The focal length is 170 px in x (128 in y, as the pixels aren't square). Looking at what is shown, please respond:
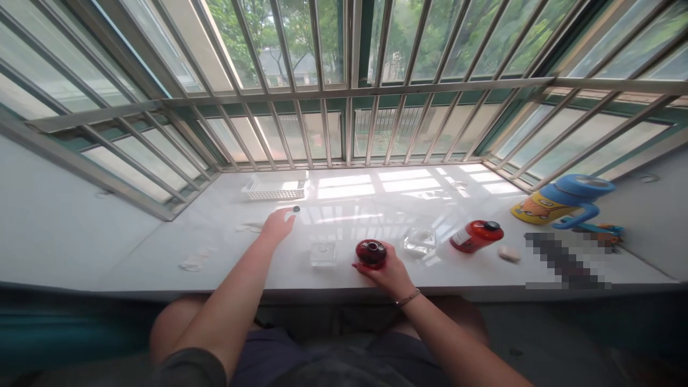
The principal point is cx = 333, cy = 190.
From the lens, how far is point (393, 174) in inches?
31.53

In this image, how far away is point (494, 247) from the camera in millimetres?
468

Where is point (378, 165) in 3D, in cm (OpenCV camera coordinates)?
(23.4, -17.5, 86.2)

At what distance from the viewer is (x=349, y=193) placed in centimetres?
71.9

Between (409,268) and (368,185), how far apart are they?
426 mm

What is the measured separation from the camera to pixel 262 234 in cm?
44.7

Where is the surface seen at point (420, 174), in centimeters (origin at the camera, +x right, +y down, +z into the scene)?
(41.6, -10.5, 79.3)

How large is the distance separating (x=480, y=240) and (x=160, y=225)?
1.04 metres

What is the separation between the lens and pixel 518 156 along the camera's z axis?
28.34 inches

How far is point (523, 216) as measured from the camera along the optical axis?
1.823ft

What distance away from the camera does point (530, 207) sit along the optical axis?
53.1 centimetres

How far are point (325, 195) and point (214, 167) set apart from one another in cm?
66.8

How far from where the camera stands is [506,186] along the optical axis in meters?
0.72

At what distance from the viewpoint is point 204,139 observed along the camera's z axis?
0.79 meters

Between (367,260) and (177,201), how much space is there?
0.82 m

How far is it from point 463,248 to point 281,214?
0.54 metres

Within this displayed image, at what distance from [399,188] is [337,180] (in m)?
0.28

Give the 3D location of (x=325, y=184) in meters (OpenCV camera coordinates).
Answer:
(-0.037, -0.039, 0.770)
